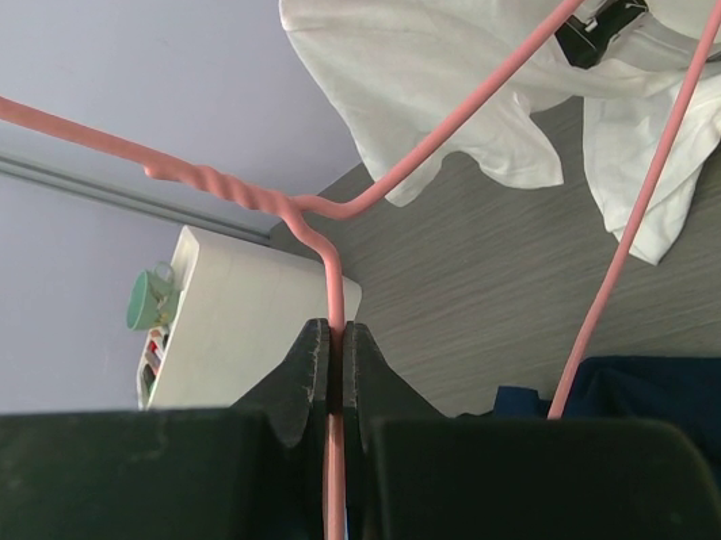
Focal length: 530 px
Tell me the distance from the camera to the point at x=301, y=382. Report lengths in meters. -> about 0.094 metres
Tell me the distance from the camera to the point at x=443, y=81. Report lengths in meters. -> about 0.379 metres
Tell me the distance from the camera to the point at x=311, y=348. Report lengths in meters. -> about 0.113 metres
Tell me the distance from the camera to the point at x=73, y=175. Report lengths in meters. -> about 0.935 metres
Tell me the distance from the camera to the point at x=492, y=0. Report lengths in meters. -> about 0.336 metres
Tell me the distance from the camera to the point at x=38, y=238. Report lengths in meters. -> about 0.882 metres
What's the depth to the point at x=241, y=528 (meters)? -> about 0.036 metres
